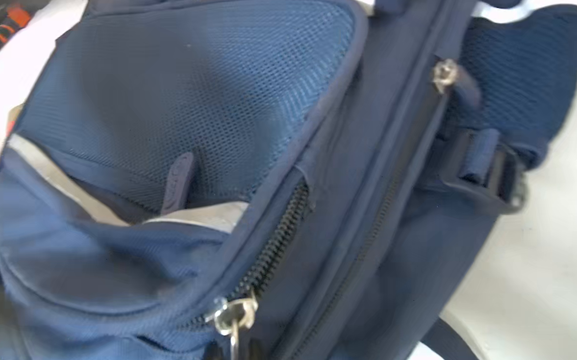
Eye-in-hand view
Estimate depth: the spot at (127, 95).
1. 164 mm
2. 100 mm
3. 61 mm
1
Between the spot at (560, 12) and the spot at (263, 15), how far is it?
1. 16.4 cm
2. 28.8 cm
1
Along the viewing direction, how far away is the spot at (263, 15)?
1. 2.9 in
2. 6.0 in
2
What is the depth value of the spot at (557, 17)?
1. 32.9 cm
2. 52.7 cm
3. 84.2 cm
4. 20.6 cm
4
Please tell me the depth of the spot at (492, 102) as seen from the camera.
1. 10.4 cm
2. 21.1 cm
2
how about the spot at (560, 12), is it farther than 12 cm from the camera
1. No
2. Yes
2
